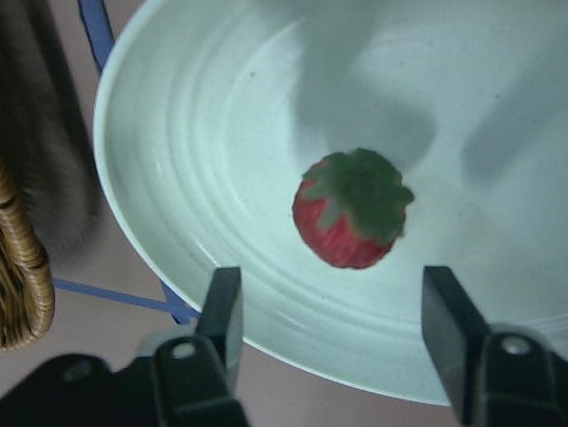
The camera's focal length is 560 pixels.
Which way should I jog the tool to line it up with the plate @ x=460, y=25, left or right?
Right
